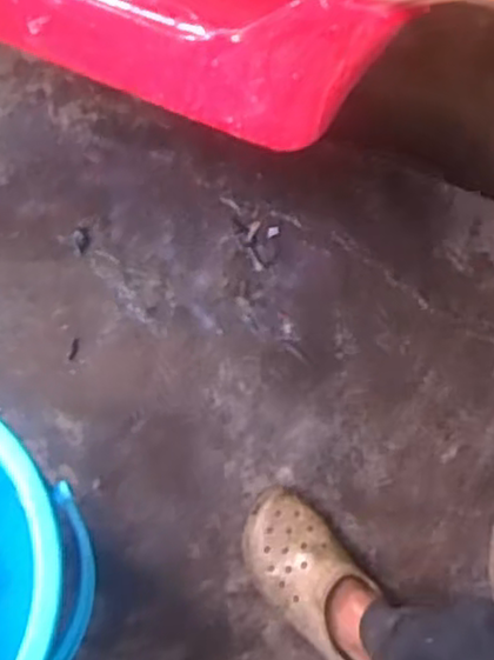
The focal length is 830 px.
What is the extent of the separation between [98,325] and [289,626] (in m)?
0.413

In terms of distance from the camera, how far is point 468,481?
3.275 ft

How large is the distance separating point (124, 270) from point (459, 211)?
446 mm

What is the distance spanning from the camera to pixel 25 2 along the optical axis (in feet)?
1.804

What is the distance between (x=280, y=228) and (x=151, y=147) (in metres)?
0.203

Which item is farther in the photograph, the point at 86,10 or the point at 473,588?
the point at 473,588

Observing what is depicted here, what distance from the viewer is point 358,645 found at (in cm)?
86.4

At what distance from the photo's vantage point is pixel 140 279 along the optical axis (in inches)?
40.81

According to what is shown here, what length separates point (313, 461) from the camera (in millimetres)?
985

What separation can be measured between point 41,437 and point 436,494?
471mm

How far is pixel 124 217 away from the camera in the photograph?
1.056m

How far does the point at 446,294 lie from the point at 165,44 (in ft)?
2.045

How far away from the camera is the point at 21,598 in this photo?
88.2 cm

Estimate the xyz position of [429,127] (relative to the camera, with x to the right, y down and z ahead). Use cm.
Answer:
(26.4, -29.5, 121.4)

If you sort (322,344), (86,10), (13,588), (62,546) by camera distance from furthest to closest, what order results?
1. (322,344)
2. (13,588)
3. (62,546)
4. (86,10)

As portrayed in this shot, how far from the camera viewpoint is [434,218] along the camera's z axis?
109.6 cm

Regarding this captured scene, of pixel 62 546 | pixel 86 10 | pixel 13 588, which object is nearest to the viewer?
pixel 86 10

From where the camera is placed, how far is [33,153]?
3.498 feet

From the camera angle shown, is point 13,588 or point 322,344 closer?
point 13,588

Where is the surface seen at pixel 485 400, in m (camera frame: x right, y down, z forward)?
(0.289, 0.085, 1.031)

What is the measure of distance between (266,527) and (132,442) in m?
0.189

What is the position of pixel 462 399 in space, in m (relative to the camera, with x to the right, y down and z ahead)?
(0.261, 0.084, 1.029)
